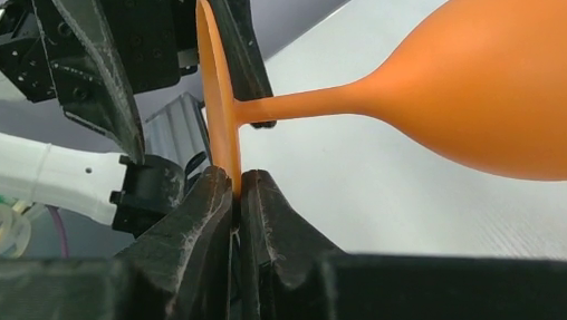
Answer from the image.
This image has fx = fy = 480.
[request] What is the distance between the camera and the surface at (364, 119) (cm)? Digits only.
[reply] 58.6
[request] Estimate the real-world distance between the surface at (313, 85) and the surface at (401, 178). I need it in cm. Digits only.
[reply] 20.5
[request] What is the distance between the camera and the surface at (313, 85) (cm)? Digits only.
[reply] 66.3
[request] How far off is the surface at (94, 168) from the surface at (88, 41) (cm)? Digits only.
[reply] 34.5
